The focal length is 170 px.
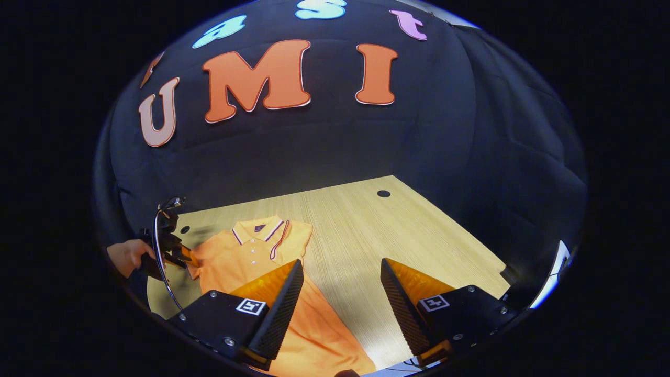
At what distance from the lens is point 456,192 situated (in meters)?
0.667

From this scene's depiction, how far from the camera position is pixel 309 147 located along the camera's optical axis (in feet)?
1.818

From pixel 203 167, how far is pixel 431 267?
30.89 inches

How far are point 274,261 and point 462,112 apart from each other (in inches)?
35.25

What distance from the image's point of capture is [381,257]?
36.4 cm

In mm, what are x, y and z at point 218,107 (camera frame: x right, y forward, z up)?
(-363, 355, 302)

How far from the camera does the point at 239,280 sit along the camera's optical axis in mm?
287

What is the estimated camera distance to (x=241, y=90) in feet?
1.148

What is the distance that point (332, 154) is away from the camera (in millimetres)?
596

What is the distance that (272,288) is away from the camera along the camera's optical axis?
9.2 centimetres

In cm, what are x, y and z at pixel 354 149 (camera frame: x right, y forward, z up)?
(7.1, 61.0, 18.6)

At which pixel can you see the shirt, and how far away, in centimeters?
(245,256), 35.4 centimeters

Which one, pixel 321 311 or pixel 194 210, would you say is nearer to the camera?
pixel 321 311

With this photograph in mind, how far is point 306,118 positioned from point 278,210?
36.2 cm

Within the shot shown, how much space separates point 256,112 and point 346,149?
349mm

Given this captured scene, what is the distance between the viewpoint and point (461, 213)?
682mm

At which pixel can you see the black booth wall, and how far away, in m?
[335, 146], 0.581 m

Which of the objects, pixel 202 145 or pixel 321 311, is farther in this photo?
pixel 202 145

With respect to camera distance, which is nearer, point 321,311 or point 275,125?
point 321,311
